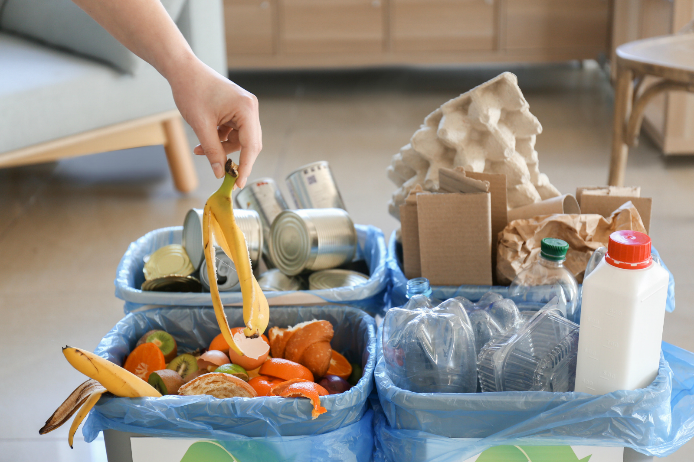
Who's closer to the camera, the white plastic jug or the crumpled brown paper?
The white plastic jug.
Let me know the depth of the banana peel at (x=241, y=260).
Around 36.9 in.
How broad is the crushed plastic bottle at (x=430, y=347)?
Around 3.8 in.
